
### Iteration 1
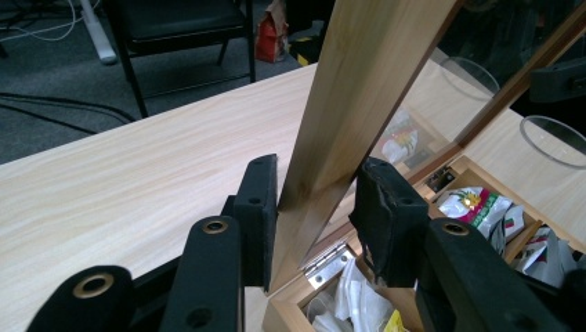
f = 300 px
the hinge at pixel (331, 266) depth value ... 20 centimetres.
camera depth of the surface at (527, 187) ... 38 centimetres.
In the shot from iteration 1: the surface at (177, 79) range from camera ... 140 centimetres.

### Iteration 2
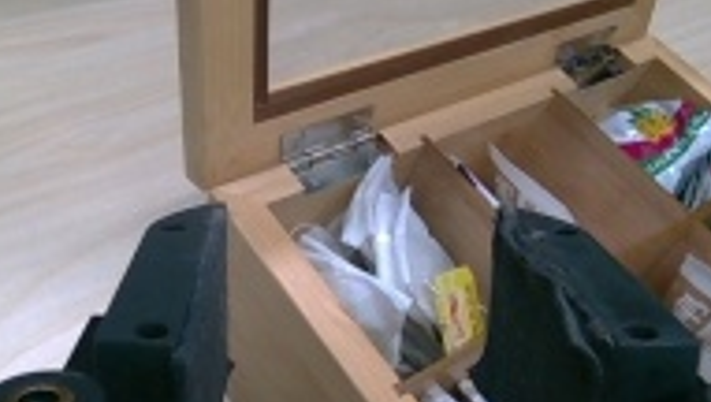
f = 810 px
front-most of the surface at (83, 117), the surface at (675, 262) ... The surface at (675, 262).
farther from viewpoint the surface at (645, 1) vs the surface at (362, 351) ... The surface at (645, 1).

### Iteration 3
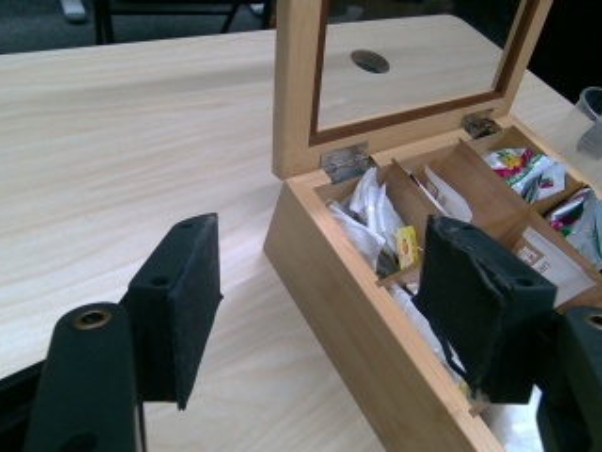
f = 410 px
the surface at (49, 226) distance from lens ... 26 centimetres.
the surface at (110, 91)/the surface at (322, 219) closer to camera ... The surface at (322, 219).
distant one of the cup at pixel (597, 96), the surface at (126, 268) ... The cup at pixel (597, 96).

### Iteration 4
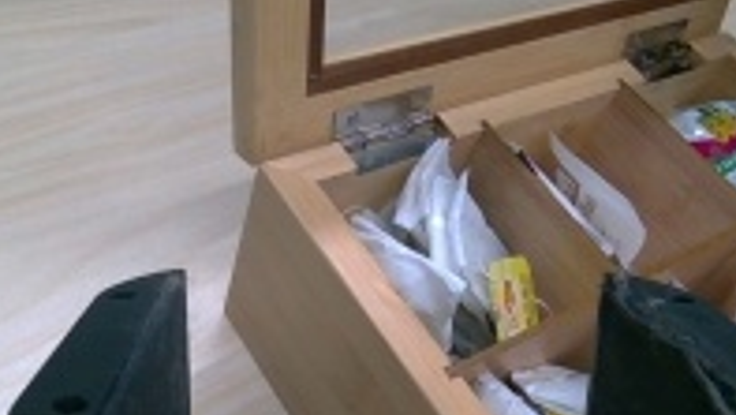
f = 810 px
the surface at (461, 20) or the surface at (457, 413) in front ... The surface at (457, 413).
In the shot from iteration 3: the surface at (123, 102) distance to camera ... 35 centimetres.
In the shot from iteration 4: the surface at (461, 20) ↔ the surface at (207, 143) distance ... 12 centimetres.
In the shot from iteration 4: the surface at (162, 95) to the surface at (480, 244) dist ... 17 centimetres.
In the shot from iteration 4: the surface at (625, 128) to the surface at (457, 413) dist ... 15 centimetres.
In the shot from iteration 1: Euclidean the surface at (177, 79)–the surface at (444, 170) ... 138 centimetres.
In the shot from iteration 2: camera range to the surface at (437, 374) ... 22 centimetres.
